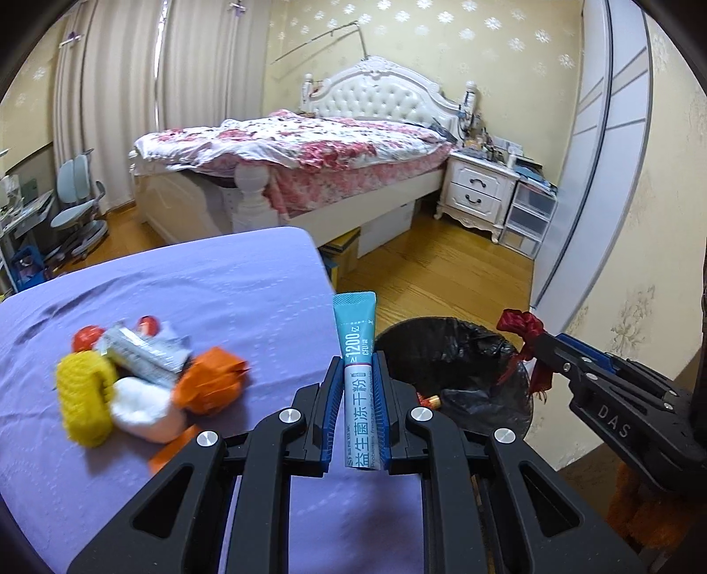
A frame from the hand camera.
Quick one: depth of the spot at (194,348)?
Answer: It's roughly 20.2 centimetres from the lens.
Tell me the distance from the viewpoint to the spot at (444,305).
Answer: 120.5 centimetres.
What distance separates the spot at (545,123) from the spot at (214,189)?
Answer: I get 229.6 centimetres.
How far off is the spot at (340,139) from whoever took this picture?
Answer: The spot at (340,139) sits about 91.9 centimetres away.
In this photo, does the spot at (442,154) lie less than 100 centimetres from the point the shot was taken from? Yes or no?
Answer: No.
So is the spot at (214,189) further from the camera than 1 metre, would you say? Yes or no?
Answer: No.
